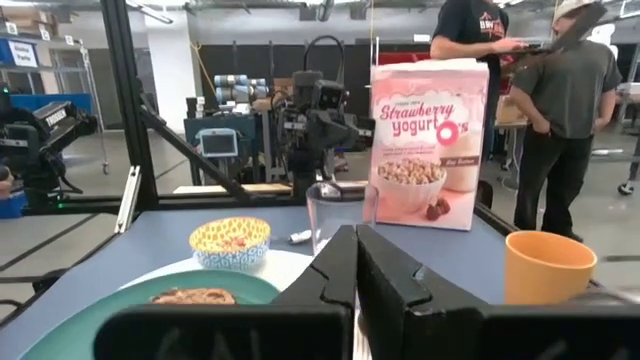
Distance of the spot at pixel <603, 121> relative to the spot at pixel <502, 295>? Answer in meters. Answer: 2.241
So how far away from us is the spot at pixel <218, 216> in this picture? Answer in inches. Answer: 27.1
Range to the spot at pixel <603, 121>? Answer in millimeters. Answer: 1982
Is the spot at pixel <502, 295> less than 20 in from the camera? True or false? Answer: True
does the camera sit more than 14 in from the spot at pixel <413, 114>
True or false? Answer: True
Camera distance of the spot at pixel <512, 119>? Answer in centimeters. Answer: 282.6
